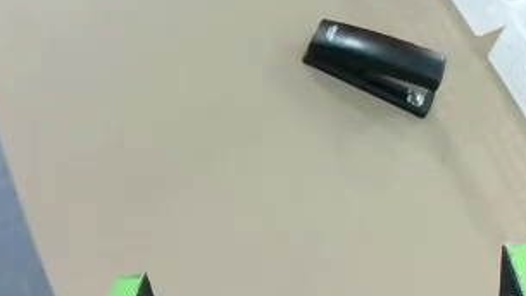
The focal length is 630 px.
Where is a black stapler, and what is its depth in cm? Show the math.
Location: (397, 71)
Edge pixels: (314, 34), (437, 89)
Span in the image = √((437 - 314)² + (89 - 34)²) = 135 px
Physical span ≈ 11.2 cm
Depth = focal length × physical span / span in the image = 630 × 11.2 / 135 = 52.3 cm
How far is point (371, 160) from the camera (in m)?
0.52
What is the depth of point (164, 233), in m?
0.47
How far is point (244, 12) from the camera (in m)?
0.56
